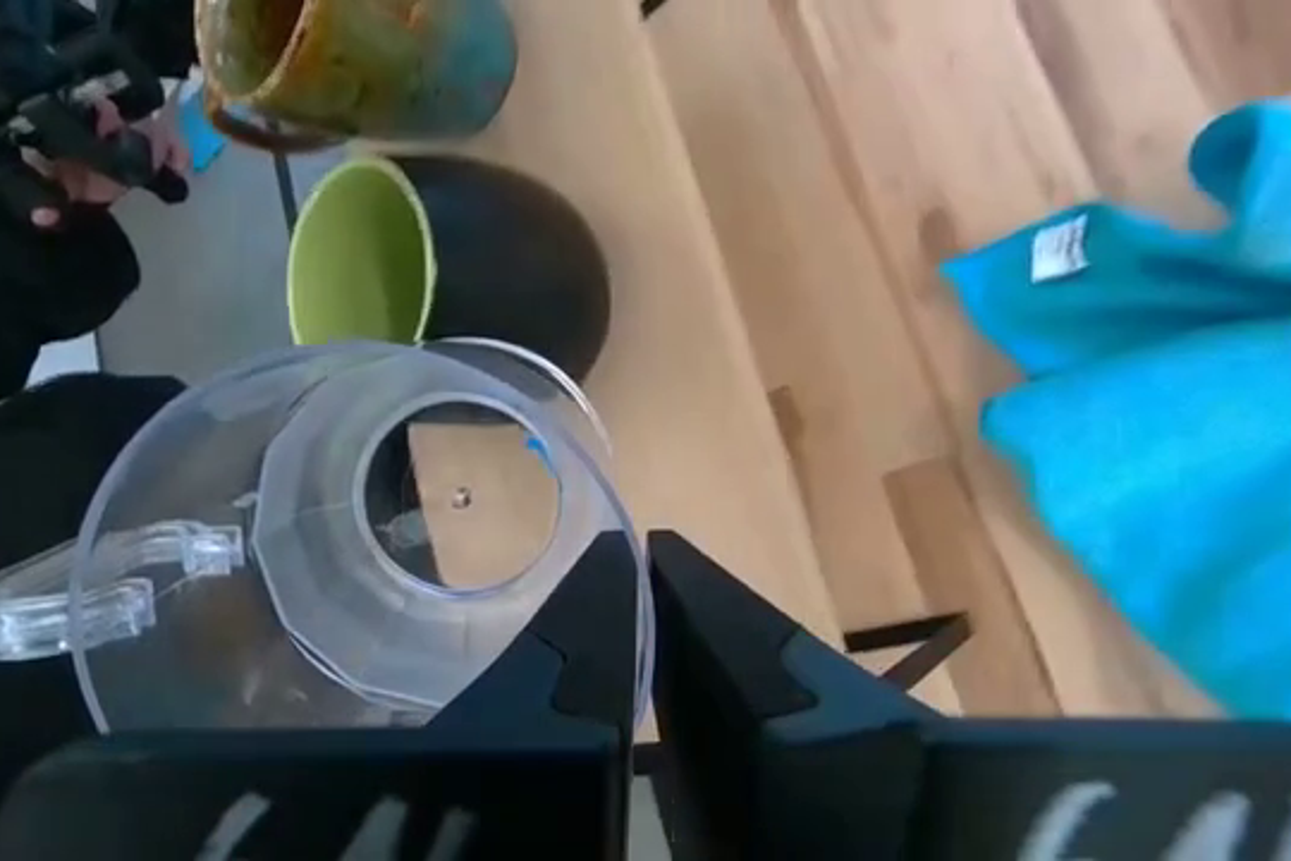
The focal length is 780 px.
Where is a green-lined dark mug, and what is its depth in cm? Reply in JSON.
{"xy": [443, 249], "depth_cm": 24.5}
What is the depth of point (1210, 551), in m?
0.307
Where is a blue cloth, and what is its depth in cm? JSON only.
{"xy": [1155, 431], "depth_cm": 30.6}
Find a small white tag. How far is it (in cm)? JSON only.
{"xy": [1060, 259], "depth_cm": 33.8}
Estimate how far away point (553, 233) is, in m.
0.281
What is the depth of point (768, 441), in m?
0.286
